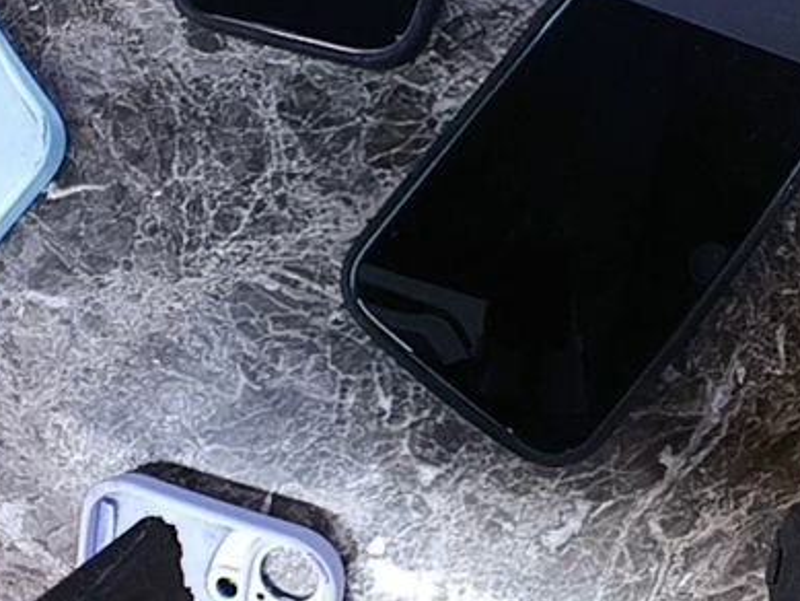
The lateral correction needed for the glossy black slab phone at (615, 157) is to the right.
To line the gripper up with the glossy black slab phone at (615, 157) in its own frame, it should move 1.2in right and 1.1in up.
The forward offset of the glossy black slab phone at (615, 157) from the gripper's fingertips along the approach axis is 3.6in.
